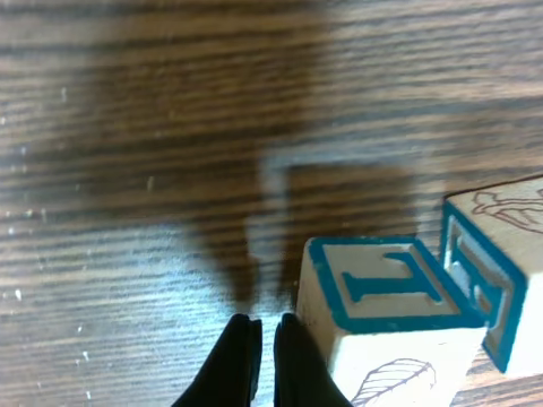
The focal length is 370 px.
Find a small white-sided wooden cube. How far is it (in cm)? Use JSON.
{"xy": [529, 243], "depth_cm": 7.0}
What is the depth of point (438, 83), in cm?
7.4
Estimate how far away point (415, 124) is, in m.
0.08
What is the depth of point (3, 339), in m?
0.10
